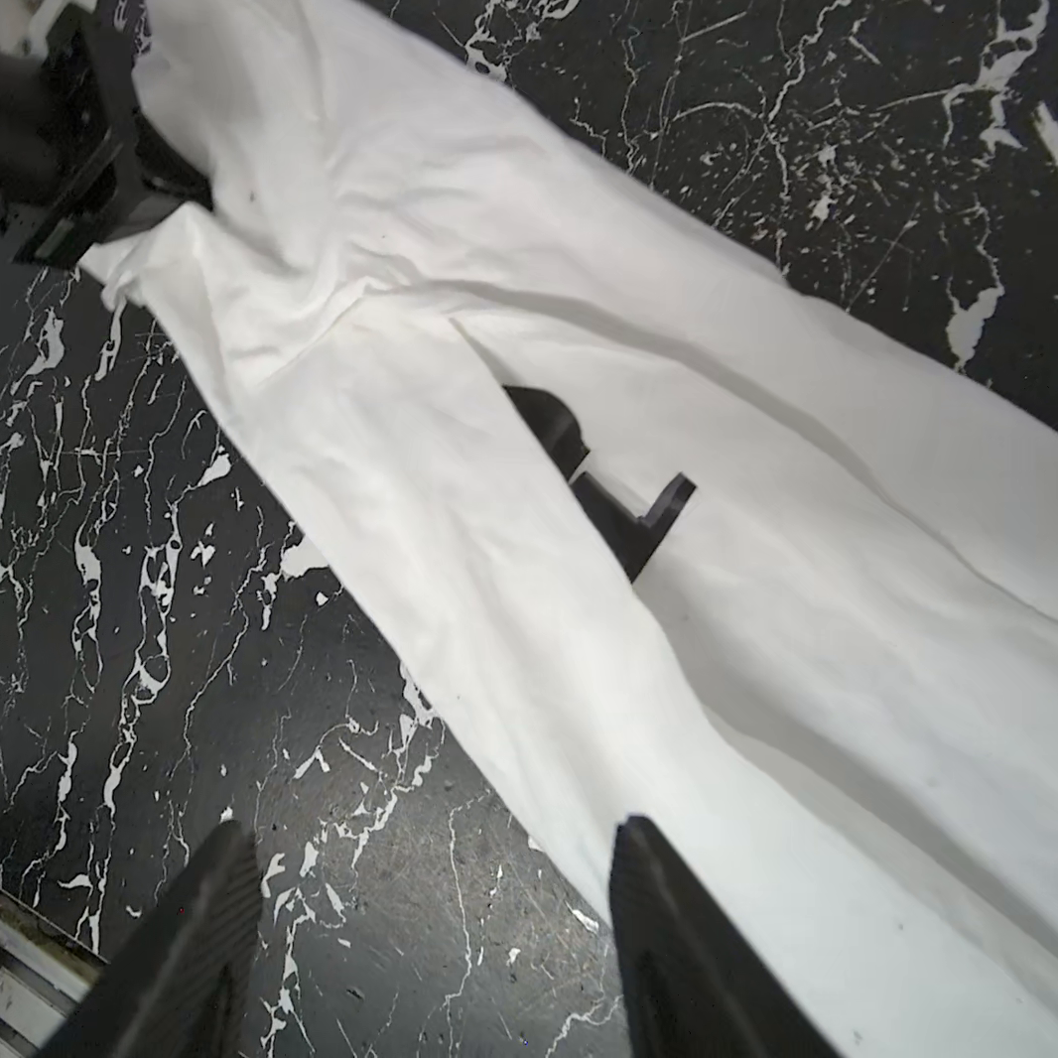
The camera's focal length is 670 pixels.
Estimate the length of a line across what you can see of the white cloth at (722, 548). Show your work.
Physical span ≈ 22.5 cm
Opposite edges: (539, 840), (862, 325)
Apparent span = √((862 − 539)² + (840 − 325)²) = 608 px
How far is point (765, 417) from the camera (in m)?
0.256
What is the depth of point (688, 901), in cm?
7.5
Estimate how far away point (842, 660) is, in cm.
23.7
